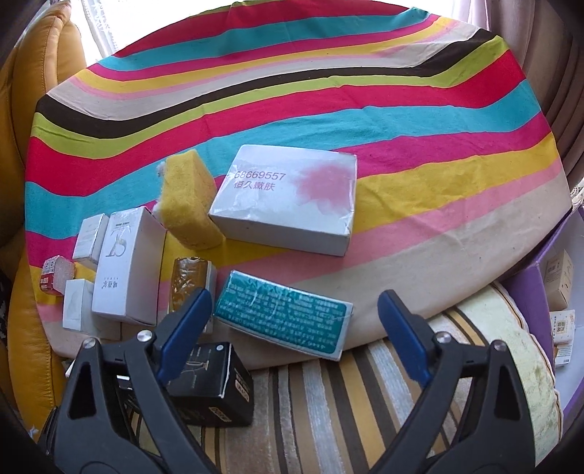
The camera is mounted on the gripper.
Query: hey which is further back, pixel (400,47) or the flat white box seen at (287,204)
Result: pixel (400,47)
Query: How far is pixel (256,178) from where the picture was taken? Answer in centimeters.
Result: 14.2 cm
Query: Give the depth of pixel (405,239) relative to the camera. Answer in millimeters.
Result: 151 mm
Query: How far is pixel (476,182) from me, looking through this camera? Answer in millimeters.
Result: 172 mm
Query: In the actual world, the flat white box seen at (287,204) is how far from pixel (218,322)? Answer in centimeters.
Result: 8.9 cm
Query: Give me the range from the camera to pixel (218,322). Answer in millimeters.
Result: 132 mm
